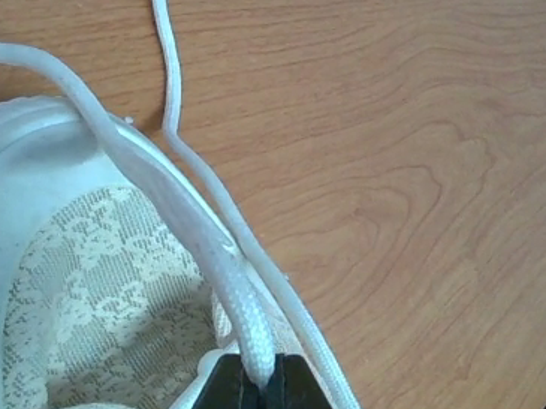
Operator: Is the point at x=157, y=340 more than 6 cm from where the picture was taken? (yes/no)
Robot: Yes.
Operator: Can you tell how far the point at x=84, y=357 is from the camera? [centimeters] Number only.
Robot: 14.1
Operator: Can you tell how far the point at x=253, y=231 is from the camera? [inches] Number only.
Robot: 8.9
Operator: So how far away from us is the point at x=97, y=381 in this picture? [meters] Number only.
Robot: 0.143
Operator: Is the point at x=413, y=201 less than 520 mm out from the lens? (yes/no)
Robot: Yes.
